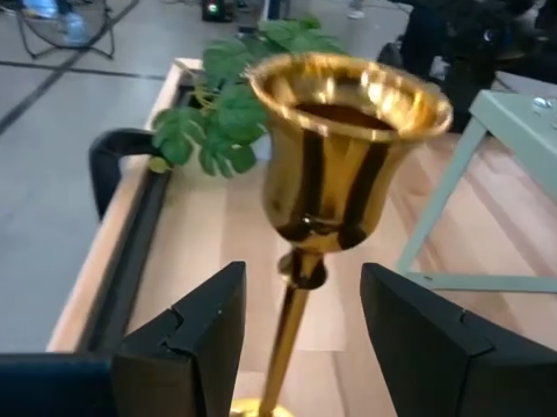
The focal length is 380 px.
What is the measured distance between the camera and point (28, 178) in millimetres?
1633

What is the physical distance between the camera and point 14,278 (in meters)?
1.232

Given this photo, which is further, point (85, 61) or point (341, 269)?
point (85, 61)

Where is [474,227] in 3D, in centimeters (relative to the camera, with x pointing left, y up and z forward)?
(-18.3, -1.8, 35.4)

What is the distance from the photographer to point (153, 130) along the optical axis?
333 mm

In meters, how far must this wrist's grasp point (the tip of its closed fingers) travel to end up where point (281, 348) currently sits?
0.024

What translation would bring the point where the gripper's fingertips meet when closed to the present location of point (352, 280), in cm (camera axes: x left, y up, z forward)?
(-4.7, -3.4, 17.3)

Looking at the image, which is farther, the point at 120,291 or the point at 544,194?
the point at 544,194

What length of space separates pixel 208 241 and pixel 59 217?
1437mm

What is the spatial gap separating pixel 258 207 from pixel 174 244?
0.271 ft

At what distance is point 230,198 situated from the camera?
13.32 inches

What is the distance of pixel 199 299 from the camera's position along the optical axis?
0.079 metres

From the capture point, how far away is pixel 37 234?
1391 millimetres

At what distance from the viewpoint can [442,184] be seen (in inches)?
9.01

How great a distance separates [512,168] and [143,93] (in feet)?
7.833

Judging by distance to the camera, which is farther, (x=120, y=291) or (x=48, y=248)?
(x=48, y=248)

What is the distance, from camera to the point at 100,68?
8.581 ft

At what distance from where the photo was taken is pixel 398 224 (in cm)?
34.3

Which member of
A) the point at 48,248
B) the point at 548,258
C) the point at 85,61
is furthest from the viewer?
the point at 85,61

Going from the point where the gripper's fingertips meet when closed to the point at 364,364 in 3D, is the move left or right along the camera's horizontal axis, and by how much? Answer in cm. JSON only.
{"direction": "right", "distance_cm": 4.5}

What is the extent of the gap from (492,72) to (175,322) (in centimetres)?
51.6

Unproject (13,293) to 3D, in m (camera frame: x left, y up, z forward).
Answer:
(0.861, -0.277, 1.189)

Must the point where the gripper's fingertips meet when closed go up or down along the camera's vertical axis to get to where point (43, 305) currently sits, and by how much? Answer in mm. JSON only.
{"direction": "down", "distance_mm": 288}

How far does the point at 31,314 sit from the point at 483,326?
4.510ft

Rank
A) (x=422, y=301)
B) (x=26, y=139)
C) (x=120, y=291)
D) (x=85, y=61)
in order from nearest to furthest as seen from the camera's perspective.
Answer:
(x=422, y=301) < (x=120, y=291) < (x=26, y=139) < (x=85, y=61)

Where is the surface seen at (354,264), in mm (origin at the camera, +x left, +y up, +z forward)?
(-59, -44, 296)
